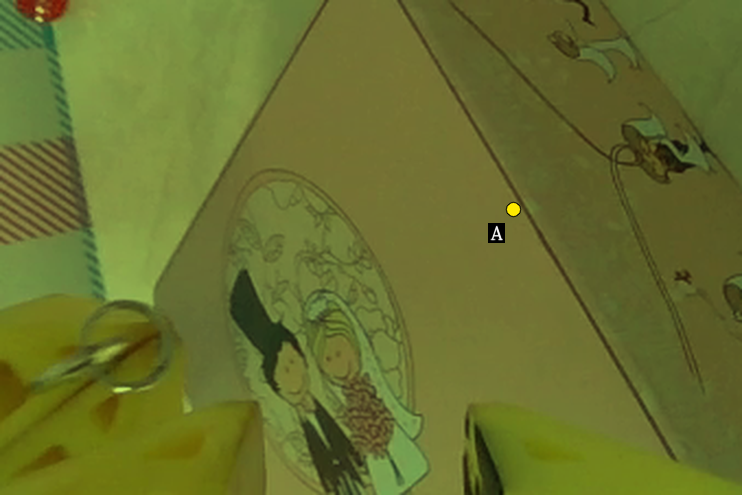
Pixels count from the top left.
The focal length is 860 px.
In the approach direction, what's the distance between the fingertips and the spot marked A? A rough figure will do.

Around 116 mm

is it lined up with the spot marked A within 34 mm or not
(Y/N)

N

